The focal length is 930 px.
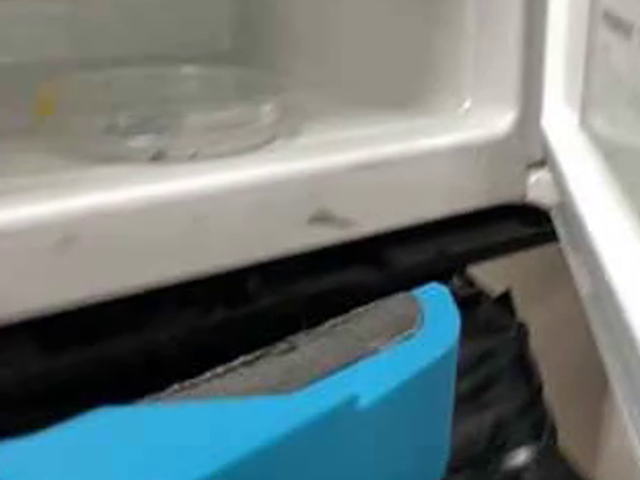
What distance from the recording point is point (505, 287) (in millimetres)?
409

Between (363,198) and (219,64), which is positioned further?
(219,64)

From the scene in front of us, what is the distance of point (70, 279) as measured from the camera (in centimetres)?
28.8

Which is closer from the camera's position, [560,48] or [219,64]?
[560,48]

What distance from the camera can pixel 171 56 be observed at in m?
0.558

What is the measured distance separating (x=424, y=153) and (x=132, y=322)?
127mm

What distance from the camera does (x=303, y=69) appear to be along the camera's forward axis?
502mm

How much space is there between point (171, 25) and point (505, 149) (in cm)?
25.1

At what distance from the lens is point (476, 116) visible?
15.71 inches

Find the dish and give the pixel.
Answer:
[167,114]

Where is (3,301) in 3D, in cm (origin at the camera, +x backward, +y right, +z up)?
(-28.0, -8.9, -1.7)

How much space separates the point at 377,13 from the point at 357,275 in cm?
15.0

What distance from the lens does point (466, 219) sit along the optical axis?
15.68 inches

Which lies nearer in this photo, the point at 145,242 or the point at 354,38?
the point at 145,242

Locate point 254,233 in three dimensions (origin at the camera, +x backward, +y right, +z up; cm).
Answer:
(-31.8, -2.2, 0.2)

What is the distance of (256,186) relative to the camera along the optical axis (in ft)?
1.030

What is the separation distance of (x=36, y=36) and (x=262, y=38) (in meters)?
0.121

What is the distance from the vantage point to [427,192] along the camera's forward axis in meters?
0.365
